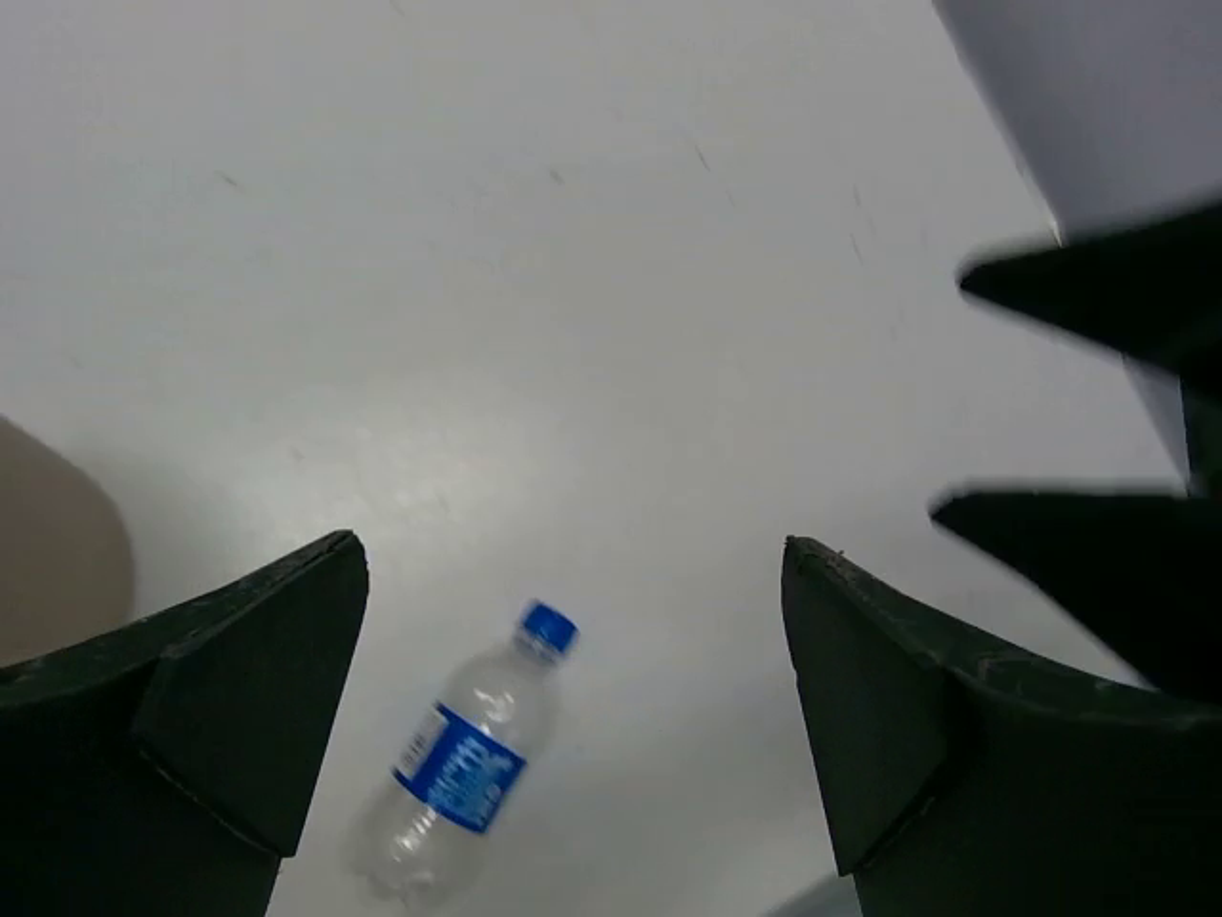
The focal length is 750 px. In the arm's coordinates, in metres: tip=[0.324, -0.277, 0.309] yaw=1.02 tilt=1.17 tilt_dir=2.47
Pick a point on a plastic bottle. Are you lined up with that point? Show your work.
Plastic bottle: at (417, 854)
Spot straight below the gripper: (450, 628)
Error right in the picture ~ -0.014 m
Error up in the picture ~ -0.112 m
Picture right, in the arm's axes = (cos(yaw), sin(yaw)) = (cos(1.02), sin(1.02)) = (0.523, 0.852)
Picture up, in the arm's axes = (-sin(yaw), cos(yaw)) = (-0.852, 0.523)
Move = error right * picture right + error up * picture up = -0.014 * (0.523, 0.852) + (-0.112) * (-0.852, 0.523) = (0.088, -0.071) m
Goal = tip + move = (0.324, -0.277) + (0.088, -0.071) = (0.412, -0.348) m
Length of the move = sqrt(0.088**2 + (-0.071)**2) = 0.113 m
Lined up (within 0.02 m)? 0.113 >= 0.02, so no
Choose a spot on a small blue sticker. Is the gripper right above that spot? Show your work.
Small blue sticker: at (461, 772)
Spot straight below the gripper: (450, 628)
Error right in the picture ~ 0.003 m
Error up in the picture ~ -0.071 m
Picture right, in the arm's axes = (cos(yaw), sin(yaw)) = (cos(1.02), sin(1.02)) = (0.523, 0.852)
Picture up, in the arm's axes = (-sin(yaw), cos(yaw)) = (-0.852, 0.523)
Move = error right * picture right + error up * picture up = 0.003 * (0.523, 0.852) + (-0.071) * (-0.852, 0.523) = (0.062, -0.035) m
Goal = tip + move = (0.324, -0.277) + (0.062, -0.035) = (0.386, -0.312) m
Length of the move = sqrt(0.062**2 + (-0.035)**2) = 0.071 m
Lined up (within 0.02 m)? 0.071 >= 0.02, so no
